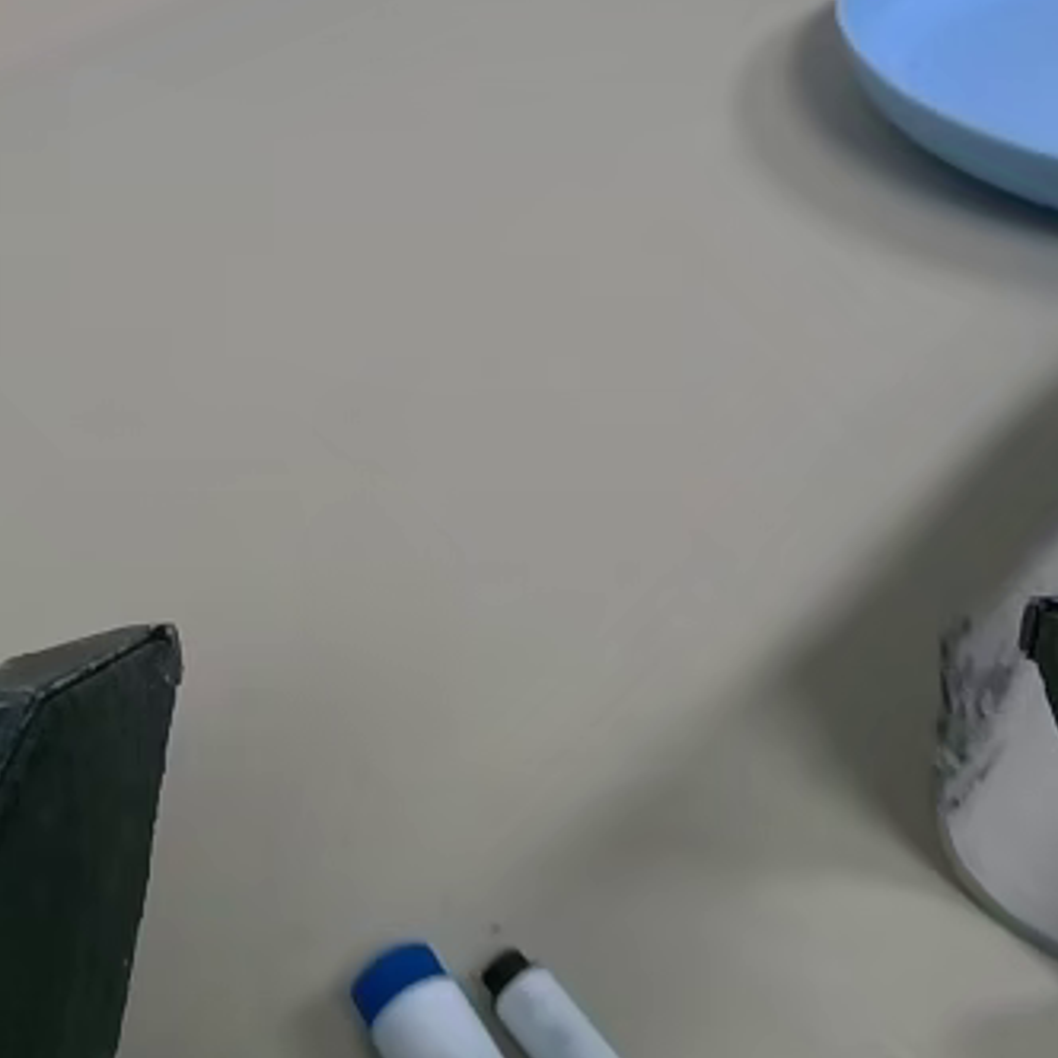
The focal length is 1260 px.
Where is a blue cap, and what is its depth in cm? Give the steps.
Location: (409, 963)
Opposite edges: (354, 1003), (430, 951)
Size in the image = sqrt((430 - 354)^2 + (1003 - 951)^2) = 92 px
Actual size ≈ 1.1 cm
Distance from the camera = focal length * actual size / size in the image = 1260 * 1.1 / 92 = 15.1 cm
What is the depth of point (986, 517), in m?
0.230
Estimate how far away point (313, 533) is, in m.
0.232
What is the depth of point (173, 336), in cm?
28.0
